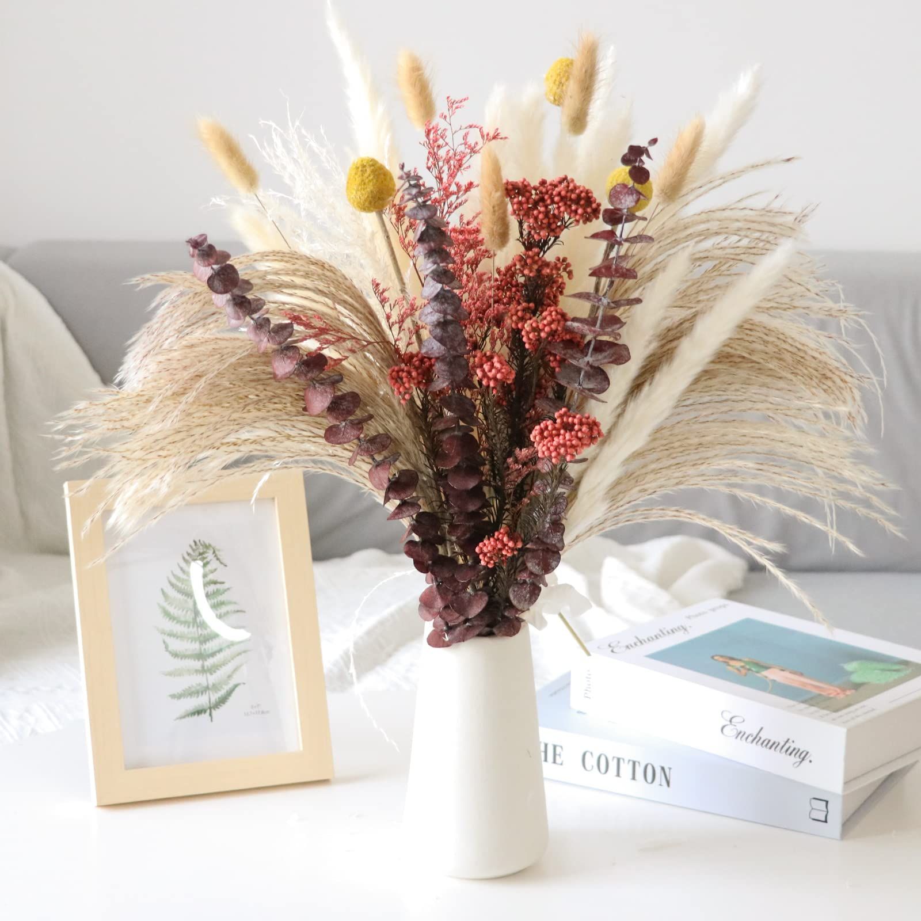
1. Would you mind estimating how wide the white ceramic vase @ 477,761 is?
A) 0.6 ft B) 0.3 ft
B
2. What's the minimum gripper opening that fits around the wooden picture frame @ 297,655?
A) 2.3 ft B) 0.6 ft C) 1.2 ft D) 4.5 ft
B
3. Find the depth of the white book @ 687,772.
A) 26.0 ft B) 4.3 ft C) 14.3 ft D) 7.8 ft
B
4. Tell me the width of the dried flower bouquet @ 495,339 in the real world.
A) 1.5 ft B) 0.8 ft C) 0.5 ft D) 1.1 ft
A
